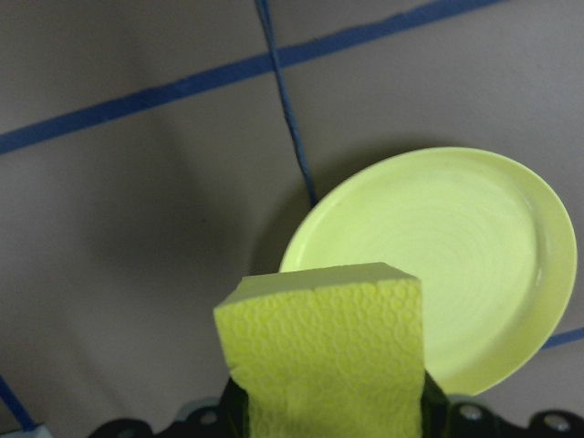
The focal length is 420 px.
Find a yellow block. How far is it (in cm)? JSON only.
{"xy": [327, 351], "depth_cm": 12.7}
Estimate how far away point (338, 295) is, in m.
0.125
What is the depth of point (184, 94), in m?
0.228
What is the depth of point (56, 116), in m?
0.227
